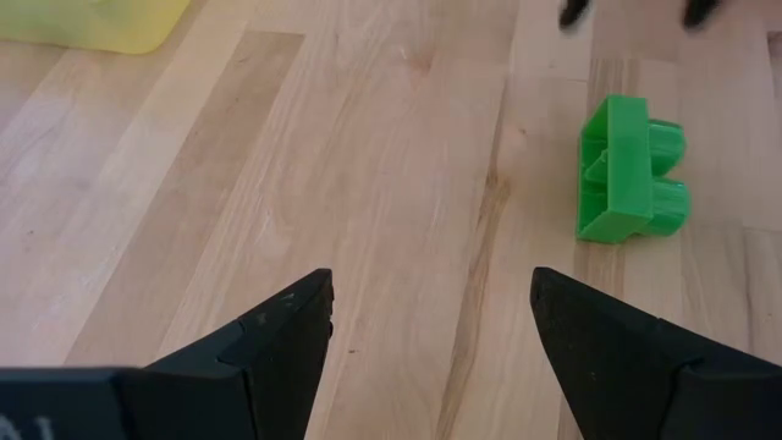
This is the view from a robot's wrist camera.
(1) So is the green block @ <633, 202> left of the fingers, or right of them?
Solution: right
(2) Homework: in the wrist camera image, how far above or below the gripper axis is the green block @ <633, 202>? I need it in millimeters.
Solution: 10 millimeters up
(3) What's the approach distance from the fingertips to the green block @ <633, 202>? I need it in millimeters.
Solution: 56 millimeters
